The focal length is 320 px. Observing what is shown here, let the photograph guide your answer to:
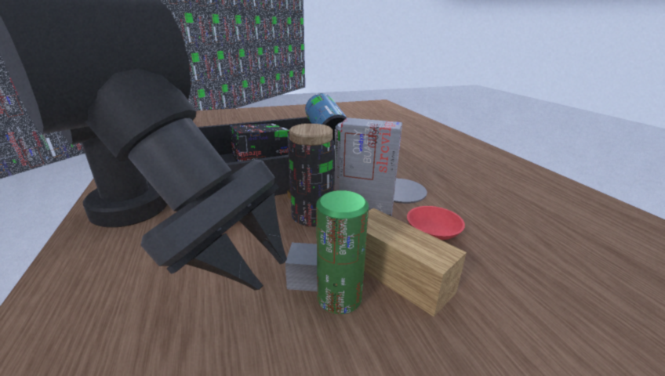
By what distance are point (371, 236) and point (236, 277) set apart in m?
0.187

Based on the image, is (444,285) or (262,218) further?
(444,285)

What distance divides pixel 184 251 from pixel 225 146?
0.595m

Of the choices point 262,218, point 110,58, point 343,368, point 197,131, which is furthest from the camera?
point 343,368

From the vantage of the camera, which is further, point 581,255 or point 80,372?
point 581,255

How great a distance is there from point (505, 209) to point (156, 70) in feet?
1.876

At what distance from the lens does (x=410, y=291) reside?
0.380m

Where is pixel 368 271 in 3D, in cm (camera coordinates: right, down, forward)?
(4.7, 10.9, 42.5)

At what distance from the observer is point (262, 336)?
33.9 cm

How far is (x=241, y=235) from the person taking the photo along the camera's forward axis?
0.500m

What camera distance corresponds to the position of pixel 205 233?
0.245 metres

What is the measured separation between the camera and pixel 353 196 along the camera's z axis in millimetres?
336

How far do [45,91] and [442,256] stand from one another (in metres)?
0.369

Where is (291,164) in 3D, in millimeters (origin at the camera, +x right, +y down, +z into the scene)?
(-62, -36, 485)

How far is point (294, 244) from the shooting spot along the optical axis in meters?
0.414

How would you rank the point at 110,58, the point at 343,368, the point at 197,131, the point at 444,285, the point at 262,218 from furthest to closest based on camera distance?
the point at 444,285, the point at 343,368, the point at 262,218, the point at 197,131, the point at 110,58

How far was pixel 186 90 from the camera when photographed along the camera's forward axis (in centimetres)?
26.9

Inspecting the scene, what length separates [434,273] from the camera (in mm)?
346

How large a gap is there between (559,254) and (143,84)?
547 mm

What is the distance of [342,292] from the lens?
13.67 inches

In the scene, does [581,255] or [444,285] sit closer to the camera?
[444,285]

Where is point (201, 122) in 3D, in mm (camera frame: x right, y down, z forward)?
(-426, -214, 1059)
